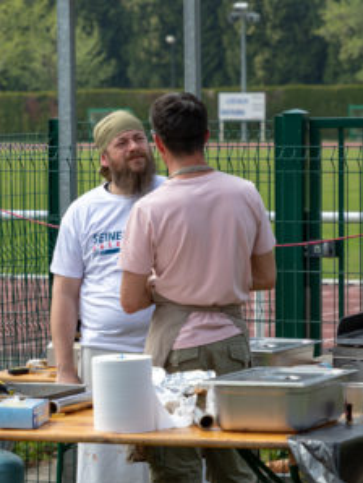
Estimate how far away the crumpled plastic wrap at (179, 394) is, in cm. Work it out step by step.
Edges: (152, 376), (215, 376)
Real span ≈ 20.4 cm
Span in pixels = 215 - 152 = 63 px
Focal length ≈ 2500 px
Depth = focal length × real span / span in pixels = 2500 × 20.4 / 63 = 809.5 cm
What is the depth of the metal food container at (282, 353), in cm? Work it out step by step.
Edges: (250, 351), (314, 351)
Real span ≈ 26.0 cm
Span in pixels = 314 - 250 = 64 px
Depth = focal length × real span / span in pixels = 2500 × 26.0 / 64 = 1015.6 cm
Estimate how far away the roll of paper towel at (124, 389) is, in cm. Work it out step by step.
Edges: (124, 354), (124, 433)
Real span ≈ 24.8 cm
Span in pixels = 433 - 354 = 79 px
Depth = focal length × real span / span in pixels = 2500 × 24.8 / 79 = 784.8 cm
